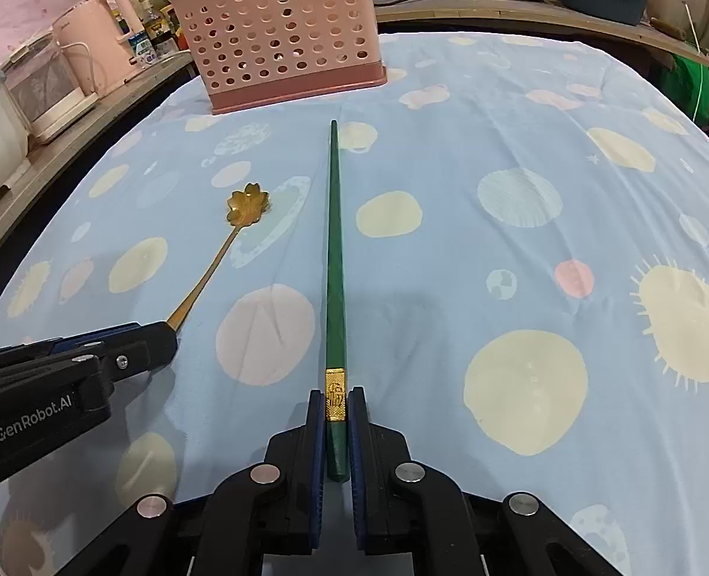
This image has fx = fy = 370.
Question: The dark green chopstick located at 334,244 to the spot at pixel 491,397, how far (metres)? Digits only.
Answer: 0.099

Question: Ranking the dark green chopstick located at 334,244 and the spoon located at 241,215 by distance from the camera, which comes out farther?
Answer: spoon

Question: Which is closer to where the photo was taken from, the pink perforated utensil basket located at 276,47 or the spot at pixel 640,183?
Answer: spot at pixel 640,183

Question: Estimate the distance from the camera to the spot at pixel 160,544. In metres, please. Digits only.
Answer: 0.048

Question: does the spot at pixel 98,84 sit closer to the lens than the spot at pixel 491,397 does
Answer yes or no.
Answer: no

